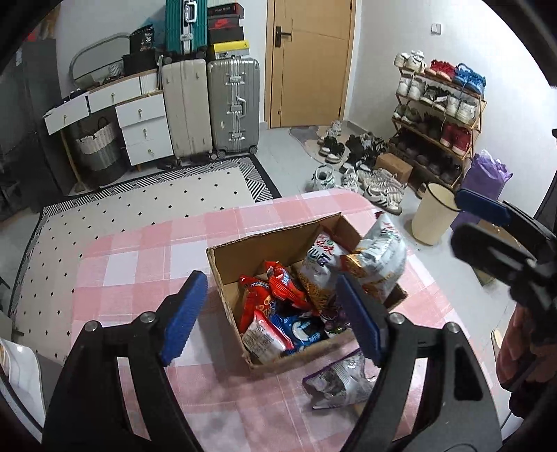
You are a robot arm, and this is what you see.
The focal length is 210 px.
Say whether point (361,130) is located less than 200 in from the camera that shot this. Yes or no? yes
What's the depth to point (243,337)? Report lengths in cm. 23.2 cm
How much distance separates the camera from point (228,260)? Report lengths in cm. 27.7 cm
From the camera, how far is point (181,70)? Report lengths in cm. 101.6 cm
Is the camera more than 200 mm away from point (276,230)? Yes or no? yes
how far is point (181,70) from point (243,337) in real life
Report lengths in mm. 1428 mm
